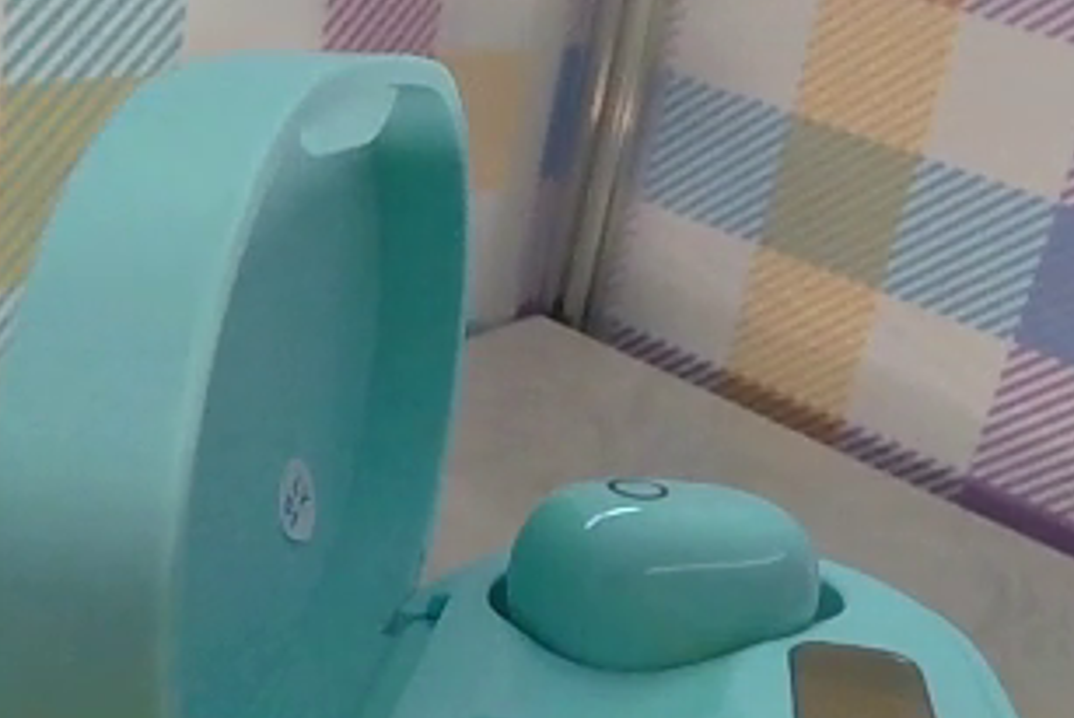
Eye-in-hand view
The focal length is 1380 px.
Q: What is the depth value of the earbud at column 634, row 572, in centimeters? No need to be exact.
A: 8
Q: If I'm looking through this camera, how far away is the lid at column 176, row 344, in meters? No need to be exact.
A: 0.05
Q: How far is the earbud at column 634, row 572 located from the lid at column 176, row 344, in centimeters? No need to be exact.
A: 4
